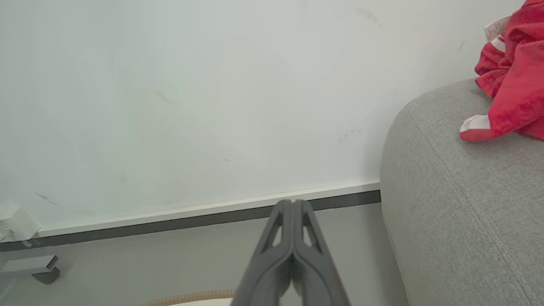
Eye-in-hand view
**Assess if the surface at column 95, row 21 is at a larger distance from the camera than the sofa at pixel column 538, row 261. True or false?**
true

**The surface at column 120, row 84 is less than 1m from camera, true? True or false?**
true

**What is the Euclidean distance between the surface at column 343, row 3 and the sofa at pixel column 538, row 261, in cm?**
47.5

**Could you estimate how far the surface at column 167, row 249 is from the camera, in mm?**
781

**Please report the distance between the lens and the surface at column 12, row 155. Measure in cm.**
75.8

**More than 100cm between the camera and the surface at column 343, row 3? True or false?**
false

